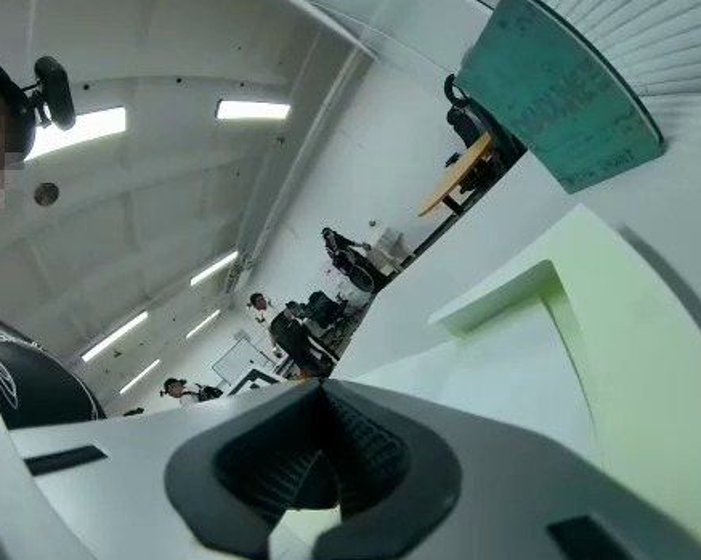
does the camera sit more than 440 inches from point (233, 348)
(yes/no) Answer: no
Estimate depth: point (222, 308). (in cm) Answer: 650.6 centimeters
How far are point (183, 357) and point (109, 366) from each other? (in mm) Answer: 1953 millimeters
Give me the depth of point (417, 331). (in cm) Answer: 52.0 centimeters
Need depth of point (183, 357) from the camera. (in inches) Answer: 222.2 inches
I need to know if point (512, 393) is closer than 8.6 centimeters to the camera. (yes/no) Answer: no
